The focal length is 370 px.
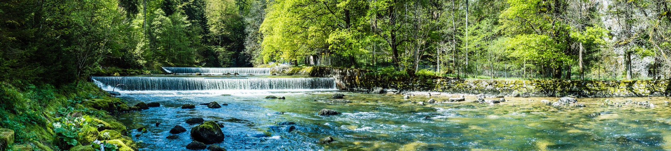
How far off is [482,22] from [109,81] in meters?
27.2

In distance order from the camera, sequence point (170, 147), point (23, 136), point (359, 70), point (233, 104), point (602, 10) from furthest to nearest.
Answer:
point (359, 70) → point (602, 10) → point (233, 104) → point (170, 147) → point (23, 136)

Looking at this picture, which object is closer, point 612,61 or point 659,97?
point 659,97

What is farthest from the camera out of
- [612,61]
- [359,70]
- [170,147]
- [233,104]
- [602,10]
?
[612,61]

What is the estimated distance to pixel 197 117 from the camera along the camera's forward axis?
11.8 metres

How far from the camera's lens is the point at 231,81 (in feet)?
74.3

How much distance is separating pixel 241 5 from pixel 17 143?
223ft

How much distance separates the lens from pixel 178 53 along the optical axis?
41781 millimetres

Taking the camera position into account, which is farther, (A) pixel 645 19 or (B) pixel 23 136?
(A) pixel 645 19

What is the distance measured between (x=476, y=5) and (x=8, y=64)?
36.8 m

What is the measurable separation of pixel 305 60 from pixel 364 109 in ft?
74.0

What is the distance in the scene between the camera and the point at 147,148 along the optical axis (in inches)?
295

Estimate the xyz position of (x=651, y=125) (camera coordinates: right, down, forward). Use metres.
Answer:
(8.52, 1.34, 9.98)

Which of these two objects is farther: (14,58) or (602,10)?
(602,10)

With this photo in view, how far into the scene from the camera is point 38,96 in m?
8.23

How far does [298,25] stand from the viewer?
24781 mm

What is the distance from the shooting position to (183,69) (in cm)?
3519

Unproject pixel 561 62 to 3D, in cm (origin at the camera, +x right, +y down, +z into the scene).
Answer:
(1227, -68, 2012)

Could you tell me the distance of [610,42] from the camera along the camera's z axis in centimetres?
2009

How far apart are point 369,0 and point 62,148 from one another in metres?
20.4

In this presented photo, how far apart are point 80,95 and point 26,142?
9514mm

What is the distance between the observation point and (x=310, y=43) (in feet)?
84.9

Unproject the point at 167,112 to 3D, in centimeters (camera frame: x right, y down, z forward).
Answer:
(-579, 129, 1275)
